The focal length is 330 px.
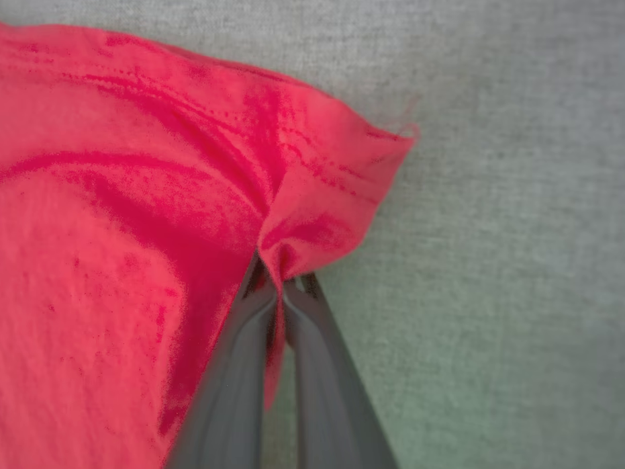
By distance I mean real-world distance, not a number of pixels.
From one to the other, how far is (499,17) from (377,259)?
3.08 inches

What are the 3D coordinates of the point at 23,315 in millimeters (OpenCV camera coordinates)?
(-113, 32, 113)

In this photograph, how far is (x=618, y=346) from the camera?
0.326ft

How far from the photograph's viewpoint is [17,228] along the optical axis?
0.111 m

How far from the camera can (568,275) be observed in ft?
0.323

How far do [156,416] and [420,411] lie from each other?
86 millimetres

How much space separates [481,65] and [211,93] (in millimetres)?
80

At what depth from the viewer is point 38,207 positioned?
0.359 feet

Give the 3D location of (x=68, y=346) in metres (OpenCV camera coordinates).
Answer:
(-0.091, 0.042, 0.112)

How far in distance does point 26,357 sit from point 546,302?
0.181 m

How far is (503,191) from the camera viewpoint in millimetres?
98

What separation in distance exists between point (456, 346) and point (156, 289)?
0.096 meters

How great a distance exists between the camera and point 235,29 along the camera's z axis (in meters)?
0.102

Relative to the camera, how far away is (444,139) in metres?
0.098

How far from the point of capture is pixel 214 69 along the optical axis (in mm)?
100

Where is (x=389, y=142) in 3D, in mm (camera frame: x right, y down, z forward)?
(22, -27, 98)

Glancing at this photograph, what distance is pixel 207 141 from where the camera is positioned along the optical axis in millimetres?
104

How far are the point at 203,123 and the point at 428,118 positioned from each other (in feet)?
0.228
